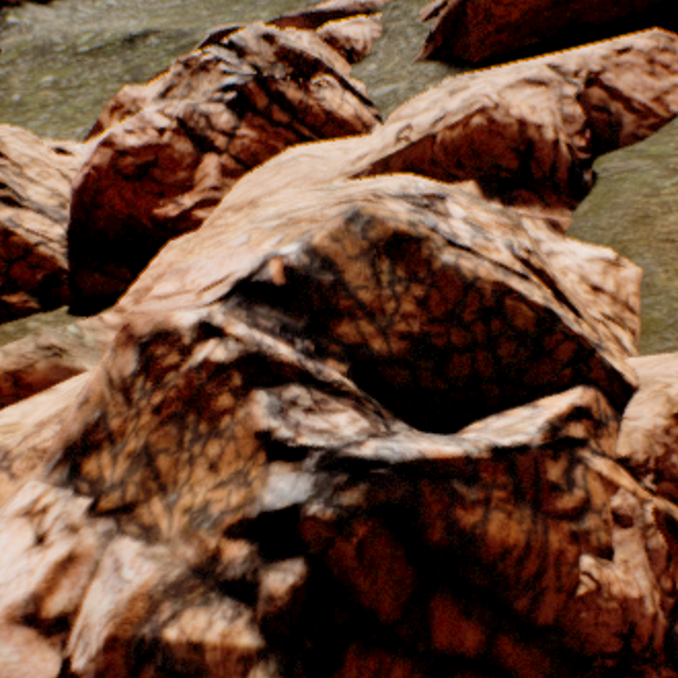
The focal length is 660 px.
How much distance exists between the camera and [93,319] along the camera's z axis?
2259 cm

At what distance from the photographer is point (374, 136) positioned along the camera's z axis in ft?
84.9

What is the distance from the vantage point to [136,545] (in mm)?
7881

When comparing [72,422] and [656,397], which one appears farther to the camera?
[656,397]

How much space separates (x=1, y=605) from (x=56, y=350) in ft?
44.7

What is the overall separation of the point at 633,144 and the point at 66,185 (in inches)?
962

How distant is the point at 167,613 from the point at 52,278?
21766 mm

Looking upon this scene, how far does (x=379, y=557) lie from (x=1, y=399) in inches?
595

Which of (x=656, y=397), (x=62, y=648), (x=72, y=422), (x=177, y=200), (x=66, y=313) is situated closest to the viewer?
(x=62, y=648)

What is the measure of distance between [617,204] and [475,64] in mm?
19180

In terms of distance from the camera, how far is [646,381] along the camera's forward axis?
36.8 feet

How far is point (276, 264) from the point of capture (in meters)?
10.1

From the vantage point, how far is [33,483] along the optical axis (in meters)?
9.46

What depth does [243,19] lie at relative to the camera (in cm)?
5959

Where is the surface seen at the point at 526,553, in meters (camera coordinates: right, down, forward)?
(2.37, 2.72, 8.05)

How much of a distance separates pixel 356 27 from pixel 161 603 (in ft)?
149

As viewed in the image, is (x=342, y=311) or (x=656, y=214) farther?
(x=656, y=214)

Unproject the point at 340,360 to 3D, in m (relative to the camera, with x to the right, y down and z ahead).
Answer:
(0.01, 0.36, 9.79)

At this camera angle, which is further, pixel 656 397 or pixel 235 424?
pixel 656 397

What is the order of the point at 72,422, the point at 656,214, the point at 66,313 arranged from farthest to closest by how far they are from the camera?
the point at 66,313, the point at 656,214, the point at 72,422

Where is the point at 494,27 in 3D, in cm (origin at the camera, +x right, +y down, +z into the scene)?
(811, -1607, 3632)

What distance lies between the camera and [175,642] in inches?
270

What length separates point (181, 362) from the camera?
9177mm
